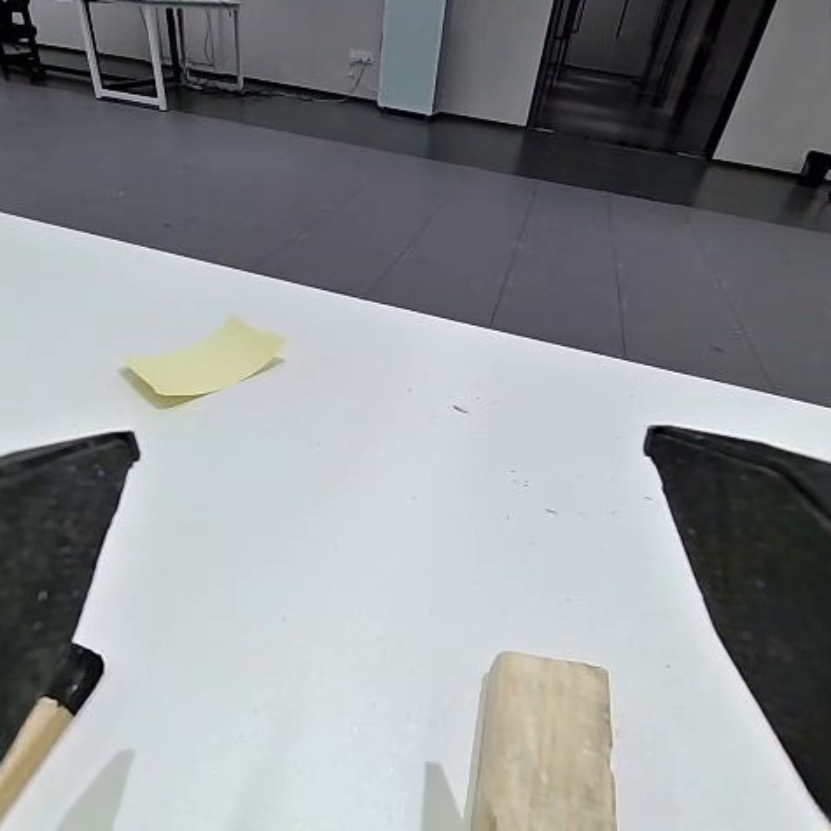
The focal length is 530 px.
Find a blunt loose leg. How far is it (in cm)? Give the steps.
Pixel: (543, 735)
Opposite edges: (474, 740), (611, 740)
Size in pixels = 611 - 474 = 137 px
Real size ≈ 4.3 cm
Distance = focal length × real size / size in pixels = 530 × 4.3 / 137 = 16.6 cm
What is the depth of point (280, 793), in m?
0.159
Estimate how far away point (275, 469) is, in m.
0.270
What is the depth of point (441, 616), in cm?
21.3
